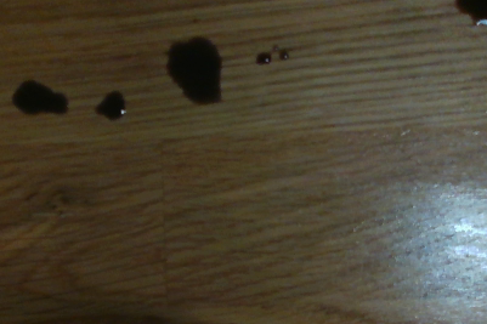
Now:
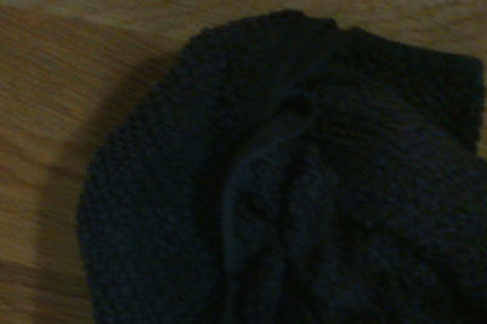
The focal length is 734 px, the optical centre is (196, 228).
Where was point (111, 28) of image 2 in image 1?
out of view
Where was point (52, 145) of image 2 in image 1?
out of view
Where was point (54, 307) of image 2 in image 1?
out of view
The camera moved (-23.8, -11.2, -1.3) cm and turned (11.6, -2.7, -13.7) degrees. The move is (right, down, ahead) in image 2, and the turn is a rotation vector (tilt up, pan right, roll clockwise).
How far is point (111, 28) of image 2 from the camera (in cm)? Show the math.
In image 1: out of view, so can't triangulate
Estimated depth: about 29.7 cm
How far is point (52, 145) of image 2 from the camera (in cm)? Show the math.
In image 1: out of view, so can't triangulate
Estimated depth: about 28.6 cm
